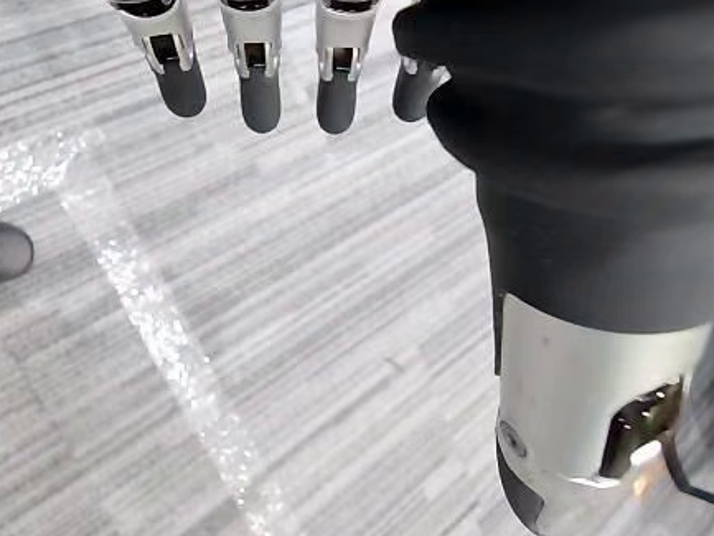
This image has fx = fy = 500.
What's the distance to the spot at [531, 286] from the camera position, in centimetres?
About 6.9cm
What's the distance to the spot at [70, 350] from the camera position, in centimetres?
About 48.2cm
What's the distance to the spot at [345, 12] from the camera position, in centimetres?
About 12.9cm
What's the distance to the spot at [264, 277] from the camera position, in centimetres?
About 58.9cm
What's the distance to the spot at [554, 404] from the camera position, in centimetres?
About 8.1cm
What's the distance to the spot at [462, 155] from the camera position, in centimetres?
About 6.3cm
